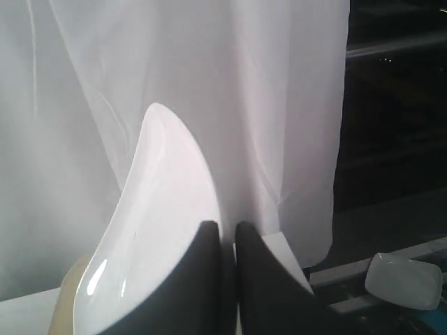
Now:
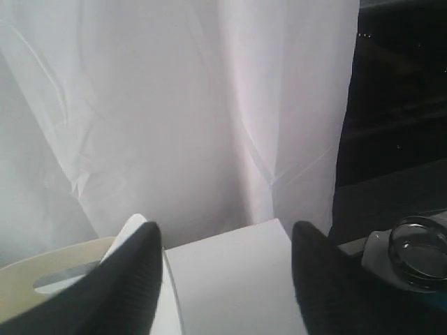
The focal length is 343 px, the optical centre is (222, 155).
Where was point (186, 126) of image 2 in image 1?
[212, 159]
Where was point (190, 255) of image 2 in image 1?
hidden
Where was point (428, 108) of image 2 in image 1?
[435, 138]
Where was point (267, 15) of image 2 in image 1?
[273, 82]
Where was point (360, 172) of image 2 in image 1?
[369, 197]
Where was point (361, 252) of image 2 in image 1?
[364, 272]
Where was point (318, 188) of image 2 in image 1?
[317, 209]
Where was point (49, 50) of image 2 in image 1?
[121, 107]
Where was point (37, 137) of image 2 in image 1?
[106, 165]
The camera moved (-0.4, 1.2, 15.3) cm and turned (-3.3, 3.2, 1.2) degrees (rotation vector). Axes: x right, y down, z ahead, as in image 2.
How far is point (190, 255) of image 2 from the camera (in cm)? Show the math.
In image 1: hidden, so can't triangulate
Depth ≈ 48.1 cm
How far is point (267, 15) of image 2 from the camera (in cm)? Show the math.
In image 1: (273, 82)
Lens distortion: small
With the camera's turn undone = (273, 82) rotated by (3.3, -3.2, -1.2) degrees = (252, 61)
Shift in y = 61 − 15 = 46 px
Pixels from centre = 61 − 155 = -94 px
Depth = (focal length × move down − pixels from centre × move ahead) ÷ shift = (343 × 1.2 − (-94) × 15.3) ÷ 46 = (411.6 − (-1438.2)) ÷ 46 = 1849.8 ÷ 46 = 40.2 cm
